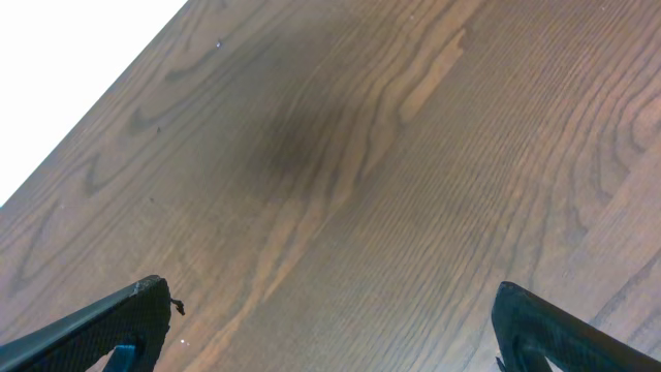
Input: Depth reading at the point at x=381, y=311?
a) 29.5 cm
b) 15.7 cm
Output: a
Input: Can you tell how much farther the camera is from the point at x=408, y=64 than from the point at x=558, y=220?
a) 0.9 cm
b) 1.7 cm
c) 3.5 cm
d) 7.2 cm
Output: d
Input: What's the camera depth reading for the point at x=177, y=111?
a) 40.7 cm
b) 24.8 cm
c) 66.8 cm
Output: a
